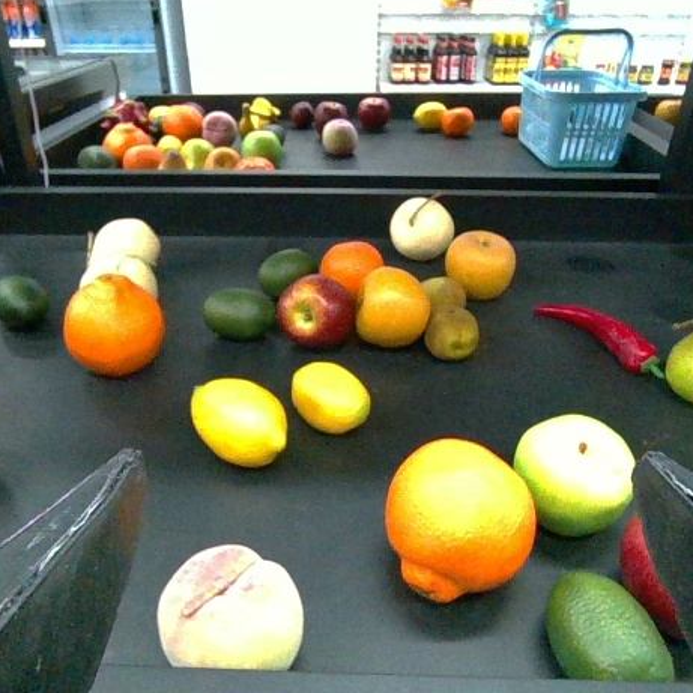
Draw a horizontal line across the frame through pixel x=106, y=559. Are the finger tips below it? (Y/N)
N.

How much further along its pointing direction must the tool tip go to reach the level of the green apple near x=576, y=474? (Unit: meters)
0.237

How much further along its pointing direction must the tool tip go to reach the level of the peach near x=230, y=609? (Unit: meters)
0.127

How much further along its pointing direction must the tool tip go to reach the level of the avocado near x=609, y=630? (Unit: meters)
0.124

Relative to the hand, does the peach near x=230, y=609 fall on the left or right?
left

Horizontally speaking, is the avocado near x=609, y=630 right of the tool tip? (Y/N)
Y.

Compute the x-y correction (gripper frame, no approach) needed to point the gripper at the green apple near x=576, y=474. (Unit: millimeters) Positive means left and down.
-159, 220

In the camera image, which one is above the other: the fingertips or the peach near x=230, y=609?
The fingertips.

